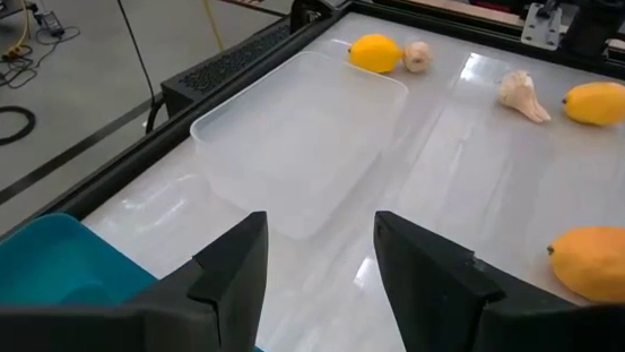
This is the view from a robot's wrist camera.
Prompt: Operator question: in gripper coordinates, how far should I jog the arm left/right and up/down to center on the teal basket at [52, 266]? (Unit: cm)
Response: Move 17 centimeters left and 9 centimeters down.

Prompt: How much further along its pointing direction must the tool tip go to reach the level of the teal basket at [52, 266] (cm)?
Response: I'd say 11 centimeters.

